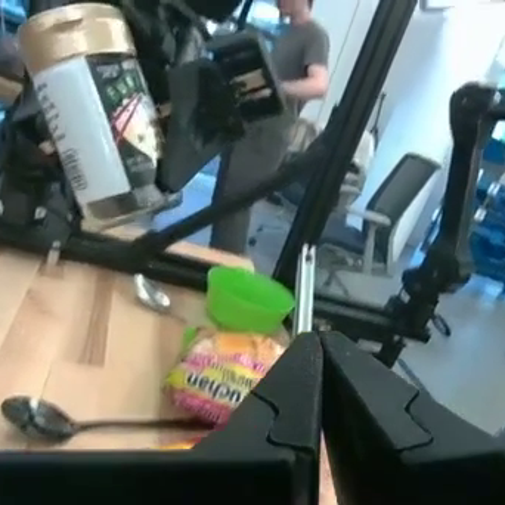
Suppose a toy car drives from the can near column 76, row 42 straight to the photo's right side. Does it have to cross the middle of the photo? yes
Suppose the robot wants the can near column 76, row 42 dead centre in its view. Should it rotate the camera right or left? left
